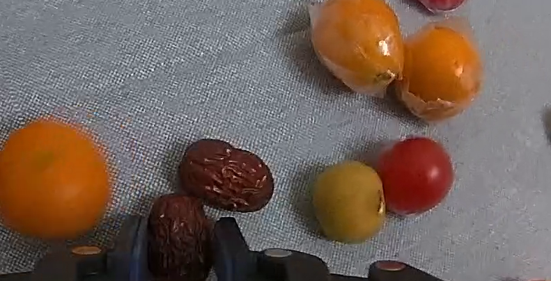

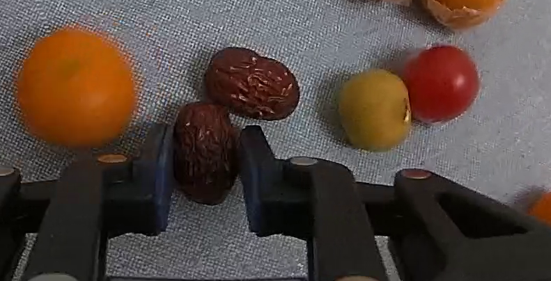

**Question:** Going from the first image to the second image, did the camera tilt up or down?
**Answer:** down

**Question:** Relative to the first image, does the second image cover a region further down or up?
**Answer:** down

